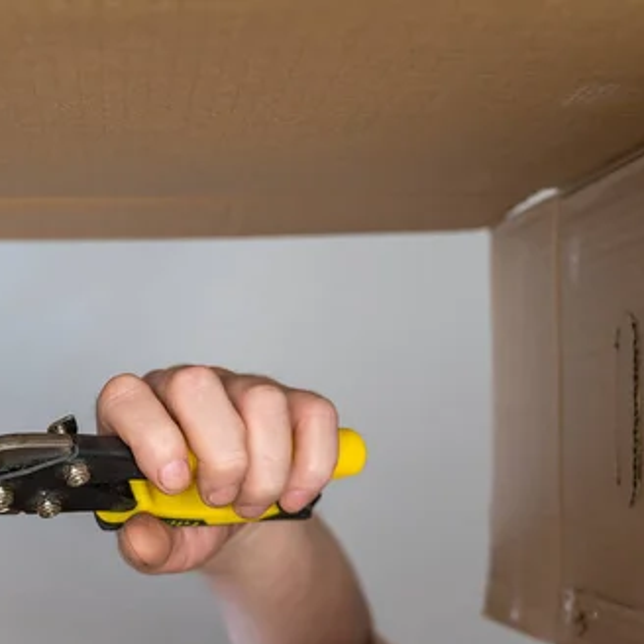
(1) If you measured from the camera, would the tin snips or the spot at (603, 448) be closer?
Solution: the tin snips
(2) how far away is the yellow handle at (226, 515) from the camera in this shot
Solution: ~32.1 inches
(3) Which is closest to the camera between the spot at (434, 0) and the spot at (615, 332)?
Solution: the spot at (434, 0)
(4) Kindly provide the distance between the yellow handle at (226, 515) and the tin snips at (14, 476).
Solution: ~4.1 inches
